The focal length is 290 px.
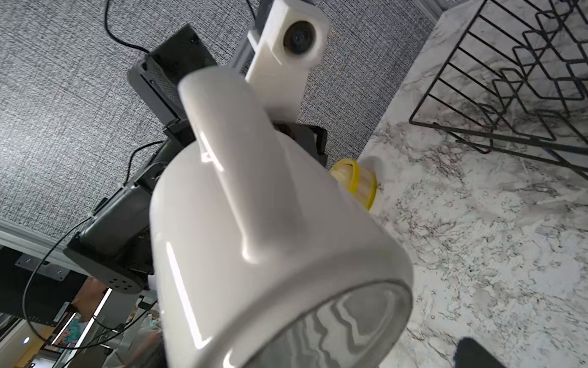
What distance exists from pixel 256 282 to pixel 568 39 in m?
0.57

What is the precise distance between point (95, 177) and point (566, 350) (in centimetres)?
89.5

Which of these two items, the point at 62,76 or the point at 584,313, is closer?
the point at 584,313

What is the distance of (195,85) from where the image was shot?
3.01 inches

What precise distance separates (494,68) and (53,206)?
99.9 cm

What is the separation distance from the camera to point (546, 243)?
29.9 centimetres

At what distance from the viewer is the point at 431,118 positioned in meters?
0.60

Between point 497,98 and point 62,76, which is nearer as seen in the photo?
point 497,98

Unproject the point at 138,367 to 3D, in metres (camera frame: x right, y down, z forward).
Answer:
(-0.043, 0.048, 0.081)

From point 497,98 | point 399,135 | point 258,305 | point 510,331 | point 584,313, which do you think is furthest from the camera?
point 399,135

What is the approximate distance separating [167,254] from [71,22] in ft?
2.64

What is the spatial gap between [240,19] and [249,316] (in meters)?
0.78

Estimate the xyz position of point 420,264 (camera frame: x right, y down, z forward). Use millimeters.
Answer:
(206, 122, 440)

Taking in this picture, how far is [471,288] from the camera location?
13.72 inches

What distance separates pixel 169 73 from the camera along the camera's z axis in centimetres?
22.8

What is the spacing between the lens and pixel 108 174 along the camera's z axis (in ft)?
2.40

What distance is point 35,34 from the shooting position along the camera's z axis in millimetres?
655

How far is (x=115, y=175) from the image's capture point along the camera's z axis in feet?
2.41

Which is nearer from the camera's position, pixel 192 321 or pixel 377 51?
pixel 192 321

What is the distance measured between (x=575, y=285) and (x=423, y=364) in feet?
0.64

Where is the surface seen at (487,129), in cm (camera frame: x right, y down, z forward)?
(31.8, -8.2, 44.6)

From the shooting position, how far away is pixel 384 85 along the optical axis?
0.83 meters

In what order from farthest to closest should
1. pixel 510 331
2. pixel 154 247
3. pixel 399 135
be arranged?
pixel 399 135 → pixel 510 331 → pixel 154 247
